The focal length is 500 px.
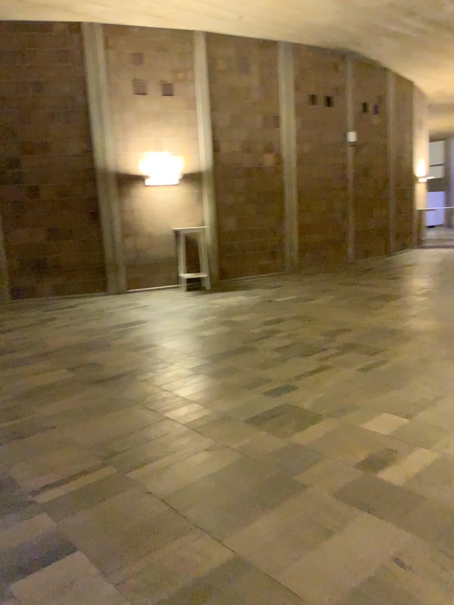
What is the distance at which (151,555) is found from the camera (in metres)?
2.06

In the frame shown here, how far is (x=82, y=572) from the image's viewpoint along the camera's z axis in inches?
78.2

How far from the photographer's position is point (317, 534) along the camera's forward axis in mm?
2127

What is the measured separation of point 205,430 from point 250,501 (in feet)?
2.82

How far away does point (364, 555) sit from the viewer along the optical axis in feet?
6.49

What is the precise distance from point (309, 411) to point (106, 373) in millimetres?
1957

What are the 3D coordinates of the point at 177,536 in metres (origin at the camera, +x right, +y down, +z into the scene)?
(-0.21, 1.04, 2.17)

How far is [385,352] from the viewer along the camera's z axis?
4.66 meters

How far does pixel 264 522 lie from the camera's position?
2.23m

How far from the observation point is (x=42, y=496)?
8.32 feet

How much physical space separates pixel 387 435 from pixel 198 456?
113 cm

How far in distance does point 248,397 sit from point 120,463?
120cm

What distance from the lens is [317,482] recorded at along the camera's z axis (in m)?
2.54

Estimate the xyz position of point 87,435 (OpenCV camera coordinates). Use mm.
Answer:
(-889, 892, 3230)

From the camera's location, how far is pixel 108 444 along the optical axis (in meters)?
3.08

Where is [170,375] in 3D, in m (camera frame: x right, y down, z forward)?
(-0.48, 0.69, 4.32)
